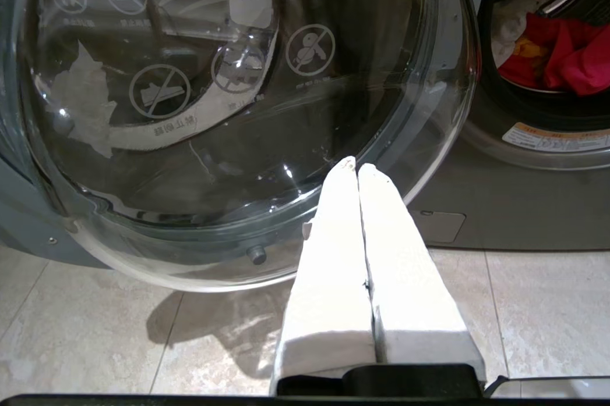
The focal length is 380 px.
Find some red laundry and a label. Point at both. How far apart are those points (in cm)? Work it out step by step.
Red laundry: at (594, 54), depth: about 62.0 cm
Label: at (535, 139), depth: about 63.5 cm
Difference across the image: about 16.4 cm
Depth difference = 63.5 - 62.0 = 1.5 cm
Total distance = sqrt(difference across the image^2 + depth difference^2) = sqrt(16.4^2 + 1.5^2) = 16.5 cm
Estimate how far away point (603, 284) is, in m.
0.823
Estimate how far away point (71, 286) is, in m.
0.838
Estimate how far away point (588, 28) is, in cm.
63.1
